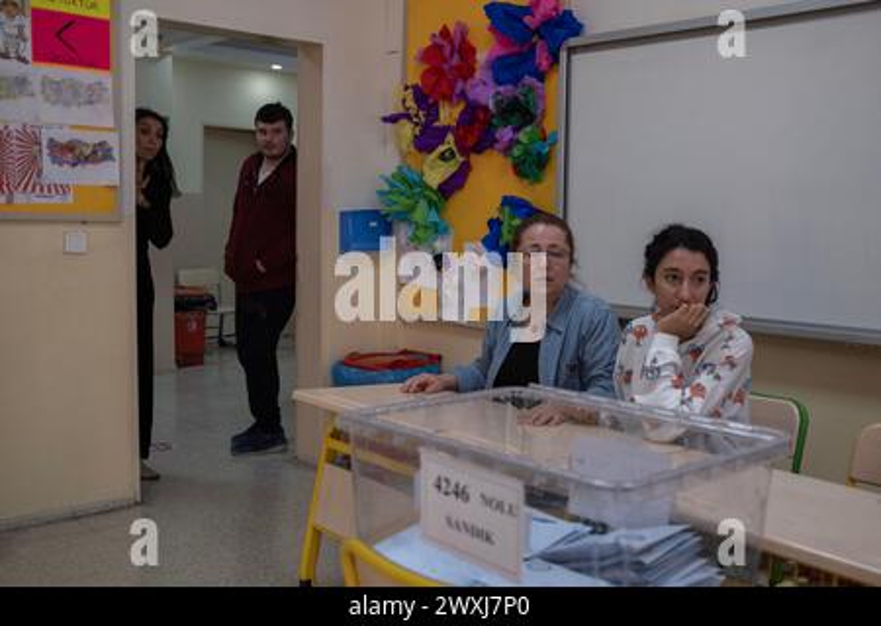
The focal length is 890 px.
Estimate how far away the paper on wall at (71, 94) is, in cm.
339.1
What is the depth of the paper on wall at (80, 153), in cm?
341.7
